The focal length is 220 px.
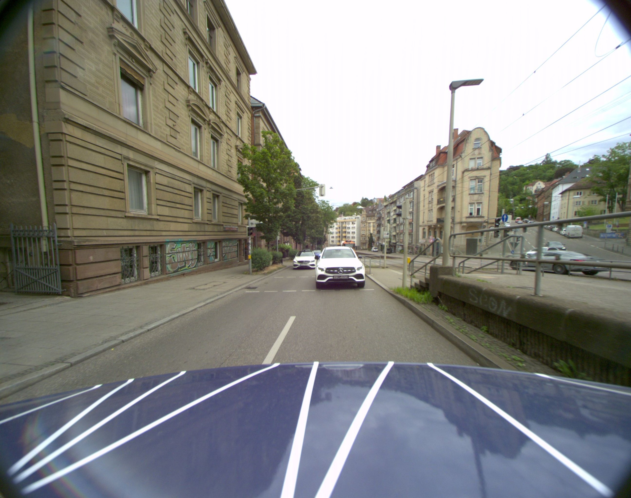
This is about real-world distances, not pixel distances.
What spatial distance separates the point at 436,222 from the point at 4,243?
48.9 m

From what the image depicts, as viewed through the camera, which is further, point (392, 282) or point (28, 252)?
point (392, 282)

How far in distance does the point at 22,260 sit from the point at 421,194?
202 ft

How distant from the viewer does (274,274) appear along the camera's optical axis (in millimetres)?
14062

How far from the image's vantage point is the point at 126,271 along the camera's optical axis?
8389 millimetres

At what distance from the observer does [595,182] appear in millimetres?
60843

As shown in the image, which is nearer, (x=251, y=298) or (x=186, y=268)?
(x=251, y=298)

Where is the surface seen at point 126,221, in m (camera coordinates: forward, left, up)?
(8.05, 6.91, 1.08)

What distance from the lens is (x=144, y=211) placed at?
9072mm

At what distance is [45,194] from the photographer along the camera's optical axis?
20.6 feet

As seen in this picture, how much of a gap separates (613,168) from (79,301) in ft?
323

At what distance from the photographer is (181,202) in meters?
10.9

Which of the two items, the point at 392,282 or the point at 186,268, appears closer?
the point at 392,282

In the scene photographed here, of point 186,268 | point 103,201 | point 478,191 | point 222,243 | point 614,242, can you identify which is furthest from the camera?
point 614,242

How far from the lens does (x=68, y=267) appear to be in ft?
20.7

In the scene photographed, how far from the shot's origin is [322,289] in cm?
890

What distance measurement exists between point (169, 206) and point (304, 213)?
17.1m

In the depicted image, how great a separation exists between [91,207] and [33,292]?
2.86 metres

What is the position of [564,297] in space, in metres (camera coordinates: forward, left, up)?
(3.32, -3.71, -0.69)

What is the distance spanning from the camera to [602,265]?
11.1 meters

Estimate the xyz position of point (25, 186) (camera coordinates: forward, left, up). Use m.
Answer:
(6.29, 8.26, 1.85)

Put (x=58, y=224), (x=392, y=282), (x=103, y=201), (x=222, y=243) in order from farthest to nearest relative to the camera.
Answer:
(x=222, y=243), (x=392, y=282), (x=103, y=201), (x=58, y=224)

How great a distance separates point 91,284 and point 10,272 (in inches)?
89.0
